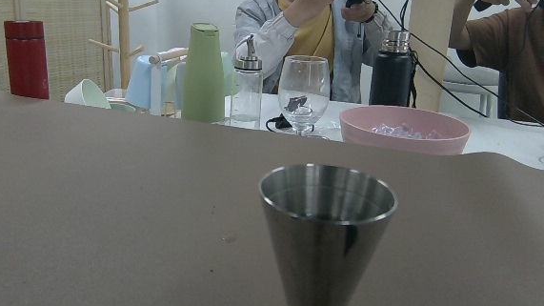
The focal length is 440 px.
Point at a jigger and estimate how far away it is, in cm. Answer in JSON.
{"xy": [327, 246], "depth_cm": 13.6}
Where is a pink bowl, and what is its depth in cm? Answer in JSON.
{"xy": [404, 127], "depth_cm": 77.6}
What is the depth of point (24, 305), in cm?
25.8
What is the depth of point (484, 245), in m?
0.339
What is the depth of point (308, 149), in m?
0.543
